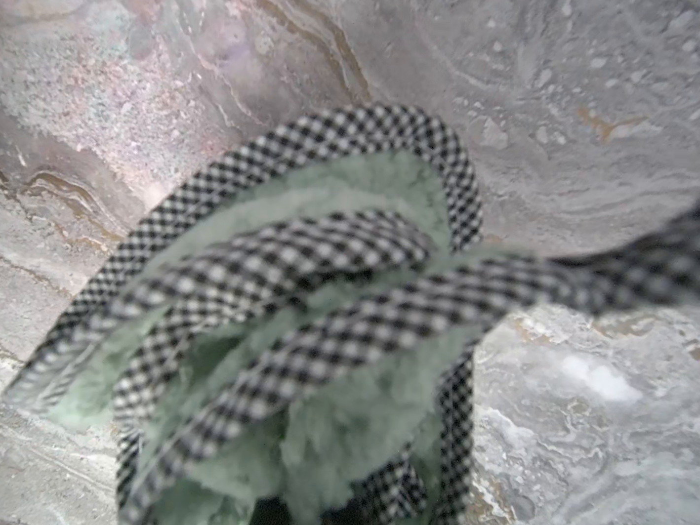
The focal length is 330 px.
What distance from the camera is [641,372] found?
0.483 feet

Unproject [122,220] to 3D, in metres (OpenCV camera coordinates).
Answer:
(-0.101, -0.017, 0.135)

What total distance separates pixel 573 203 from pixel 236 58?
13.1cm

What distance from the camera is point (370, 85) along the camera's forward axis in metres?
0.12

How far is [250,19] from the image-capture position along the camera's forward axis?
11.4cm

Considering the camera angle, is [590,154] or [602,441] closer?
[590,154]

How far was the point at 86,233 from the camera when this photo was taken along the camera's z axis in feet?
0.45

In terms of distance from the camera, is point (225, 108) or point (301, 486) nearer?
point (301, 486)

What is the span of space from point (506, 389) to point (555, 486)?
0.05 m

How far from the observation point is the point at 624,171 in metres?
0.13

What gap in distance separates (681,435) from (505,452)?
67 mm

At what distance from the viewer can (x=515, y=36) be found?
0.379ft

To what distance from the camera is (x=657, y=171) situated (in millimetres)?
126

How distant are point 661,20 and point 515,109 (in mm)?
44

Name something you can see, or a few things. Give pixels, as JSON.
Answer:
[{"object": "cloth", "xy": [337, 188]}]

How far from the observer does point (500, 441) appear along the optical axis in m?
0.16

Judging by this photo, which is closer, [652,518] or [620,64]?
[620,64]

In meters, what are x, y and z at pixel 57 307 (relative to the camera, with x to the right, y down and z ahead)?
(-0.147, 0.021, 0.149)
